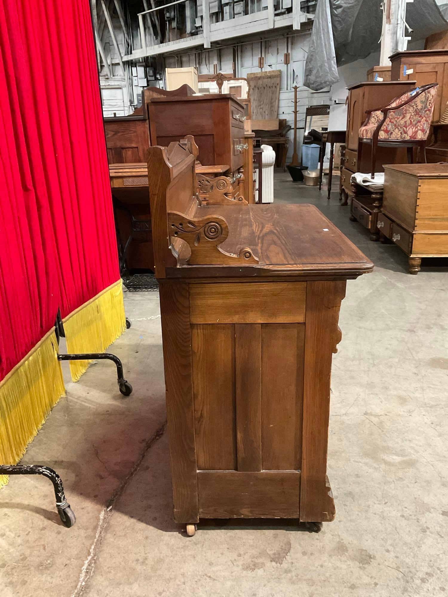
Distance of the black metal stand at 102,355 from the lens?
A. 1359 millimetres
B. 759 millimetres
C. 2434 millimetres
C
